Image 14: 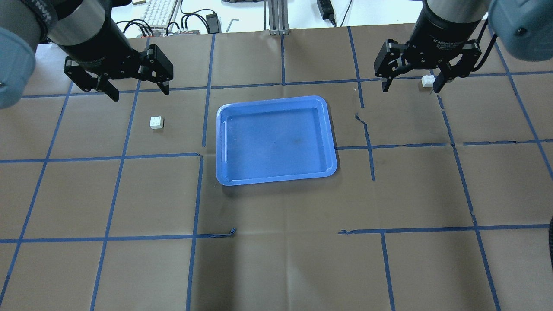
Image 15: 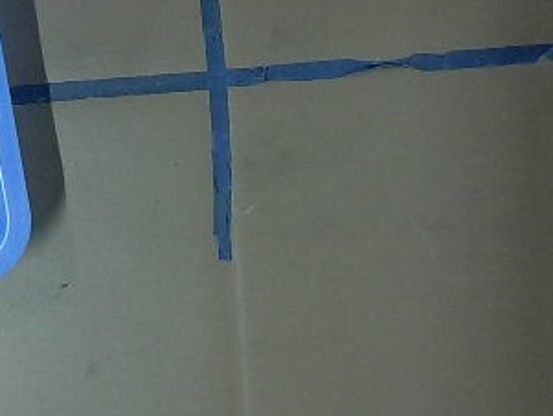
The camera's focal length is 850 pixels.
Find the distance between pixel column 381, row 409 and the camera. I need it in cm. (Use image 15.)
51.3 cm
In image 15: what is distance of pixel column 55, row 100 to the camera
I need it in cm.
45.3 cm
